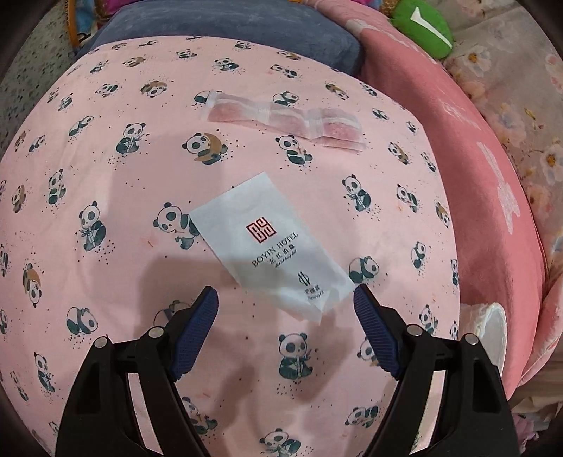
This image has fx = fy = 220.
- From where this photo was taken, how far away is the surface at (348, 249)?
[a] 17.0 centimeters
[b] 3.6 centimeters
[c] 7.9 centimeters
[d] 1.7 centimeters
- [a] 17.0 centimeters
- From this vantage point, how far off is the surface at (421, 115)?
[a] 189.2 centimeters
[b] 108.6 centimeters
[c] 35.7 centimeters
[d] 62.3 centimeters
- [c] 35.7 centimeters
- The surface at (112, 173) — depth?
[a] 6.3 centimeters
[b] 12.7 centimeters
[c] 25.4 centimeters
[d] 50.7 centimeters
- [b] 12.7 centimeters
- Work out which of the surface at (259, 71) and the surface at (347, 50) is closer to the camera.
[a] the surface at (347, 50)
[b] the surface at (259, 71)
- [b] the surface at (259, 71)
